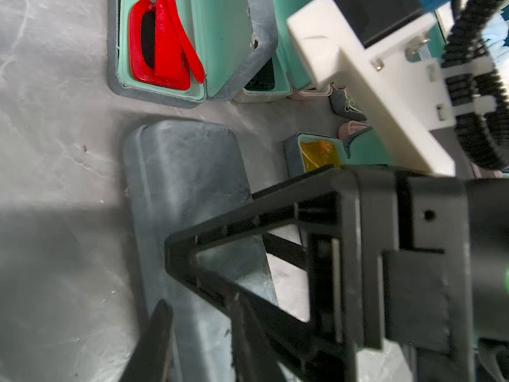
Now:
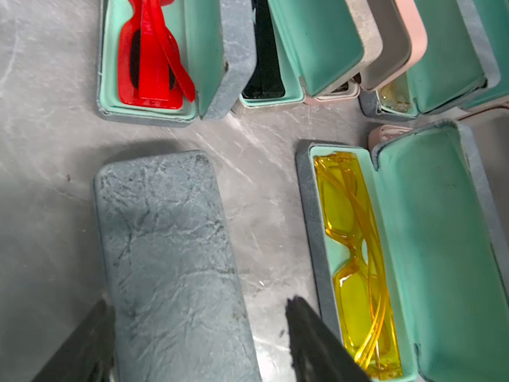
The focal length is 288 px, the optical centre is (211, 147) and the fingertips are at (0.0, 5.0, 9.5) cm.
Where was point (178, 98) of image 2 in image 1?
[187, 80]
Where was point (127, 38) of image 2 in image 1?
[138, 18]
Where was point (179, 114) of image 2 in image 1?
[188, 95]
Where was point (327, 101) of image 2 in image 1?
[307, 96]
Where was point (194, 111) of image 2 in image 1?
[203, 93]
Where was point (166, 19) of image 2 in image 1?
[177, 6]
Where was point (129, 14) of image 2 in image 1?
out of view
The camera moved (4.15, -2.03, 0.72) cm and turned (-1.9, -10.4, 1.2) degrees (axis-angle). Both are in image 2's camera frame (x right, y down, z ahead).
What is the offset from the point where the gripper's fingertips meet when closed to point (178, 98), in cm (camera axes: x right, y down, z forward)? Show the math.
Match in image 1: (187, 80)
Lens distortion: small
With the camera's turn undone = (187, 80) rotated by (1.9, 10.4, -1.2) degrees = (238, 70)
Parallax in x = 238 - 178 = 60 px
Pixels from centre = 238 - 211 = 27 px
Depth = (focal length * move right - pixels from centre * move ahead) / parallax = (288 * 4.15 - 27 * 0.72) / 60 = (1195.2 - 19.44) / 60 = 1175.76 / 60 = 19.6 cm
Right of the camera: about -2.3 cm
Down from the camera: about -3.1 cm
From the fingertips = (right, down, depth) - fingertips = (-2.3, -3.1, 19.6) - (0.0, 5.0, 9.5) = (-2.3, -8.1, 10.1) cm
Between the fingers? no
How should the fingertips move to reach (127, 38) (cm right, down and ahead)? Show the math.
Match in image 1: (138, 18)
Lens distortion: small
With the camera's turn undone = (138, 18) rotated by (1.9, 10.4, -1.2) degrees = (188, 11)
Parallax in x = 188 - 127 = 61 px
Pixels from centre = 188 - 211 = -23 px
Depth = (focal length * move right - pixels from centre * move ahead) / parallax = (288 * 4.15 - (-23) * 0.72) / 61 = (1195.2 - (-16.56)) / 61 = 1211.76 / 61 = 19.9 cm
Right of the camera: about -5.8 cm
Down from the camera: about -7.1 cm
From the fingertips = (right, down, depth) - fingertips = (-5.8, -7.1, 19.9) - (0.0, 5.0, 9.5) = (-5.8, -12.1, 10.4) cm
Between the fingers? no
